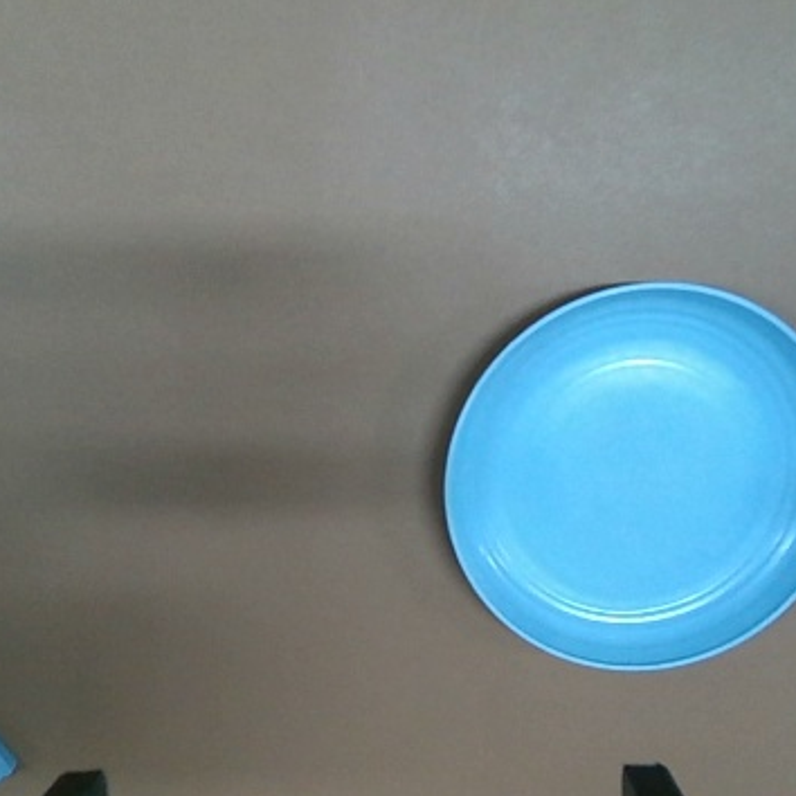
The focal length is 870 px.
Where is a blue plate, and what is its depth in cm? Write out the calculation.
Location: (648, 468)
Opposite edges: (648, 284), (648, 668)
Apparent size = 668 − 284 = 384 px
Real size ≈ 19.6 cm
Distance = focal length × real size ÷ apparent size = 870 × 19.6 ÷ 384 = 44.4 cm
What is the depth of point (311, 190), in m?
0.405
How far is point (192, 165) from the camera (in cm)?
40.2
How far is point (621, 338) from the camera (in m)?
0.417
